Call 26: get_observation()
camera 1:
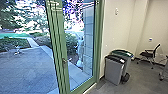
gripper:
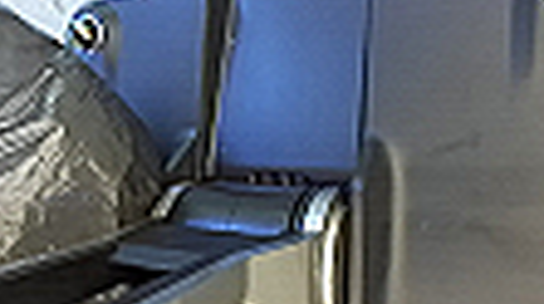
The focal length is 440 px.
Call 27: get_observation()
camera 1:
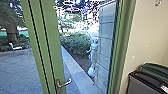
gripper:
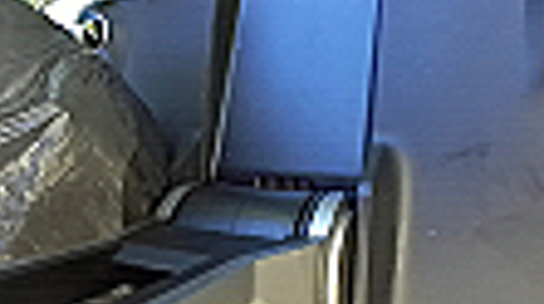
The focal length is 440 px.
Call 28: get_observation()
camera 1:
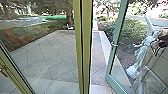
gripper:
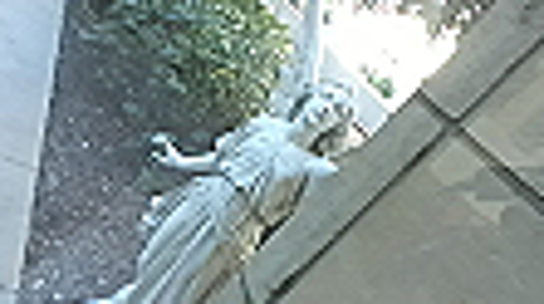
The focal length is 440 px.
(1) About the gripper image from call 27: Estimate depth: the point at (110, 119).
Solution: 35.1 cm
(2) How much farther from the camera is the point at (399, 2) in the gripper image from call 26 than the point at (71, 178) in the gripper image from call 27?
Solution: 10.7 cm
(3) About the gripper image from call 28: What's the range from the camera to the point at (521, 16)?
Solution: 46.5 cm
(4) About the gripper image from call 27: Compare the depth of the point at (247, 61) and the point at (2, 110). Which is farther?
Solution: the point at (247, 61)
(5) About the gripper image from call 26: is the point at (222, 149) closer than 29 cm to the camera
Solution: no
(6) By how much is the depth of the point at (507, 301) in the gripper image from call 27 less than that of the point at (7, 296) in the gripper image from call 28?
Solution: 104.8 cm
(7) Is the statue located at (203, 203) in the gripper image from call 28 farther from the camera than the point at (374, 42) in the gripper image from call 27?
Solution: yes
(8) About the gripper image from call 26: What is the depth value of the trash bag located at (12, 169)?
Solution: 32.1 cm
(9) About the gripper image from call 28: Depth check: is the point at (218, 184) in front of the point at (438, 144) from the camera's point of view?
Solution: no
